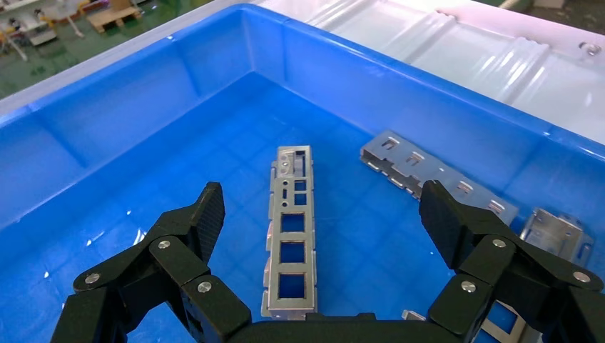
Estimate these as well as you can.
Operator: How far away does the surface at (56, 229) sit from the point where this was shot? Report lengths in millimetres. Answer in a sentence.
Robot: The surface at (56, 229) sits 228 millimeters from the camera.
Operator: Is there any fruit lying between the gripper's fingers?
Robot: No, there isn't any fruit there.
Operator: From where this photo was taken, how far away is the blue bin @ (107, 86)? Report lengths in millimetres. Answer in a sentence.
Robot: Looking through the camera, the blue bin @ (107, 86) is about 239 millimeters away.
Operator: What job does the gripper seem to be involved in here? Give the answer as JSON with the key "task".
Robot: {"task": "picking metal parts out of a container"}
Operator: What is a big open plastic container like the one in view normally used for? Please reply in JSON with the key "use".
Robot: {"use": "holding, storing and carrying loose items or parts"}
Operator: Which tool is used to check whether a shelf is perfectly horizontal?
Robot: A spirit level
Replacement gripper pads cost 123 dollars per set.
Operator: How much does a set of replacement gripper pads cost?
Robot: 123 dollars
